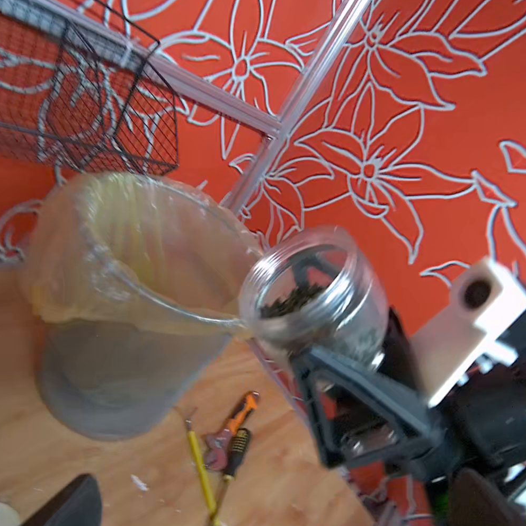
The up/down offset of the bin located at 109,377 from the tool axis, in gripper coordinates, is 23 centimeters down.
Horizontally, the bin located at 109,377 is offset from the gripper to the left.
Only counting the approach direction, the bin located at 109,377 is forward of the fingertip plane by 32 centimeters.
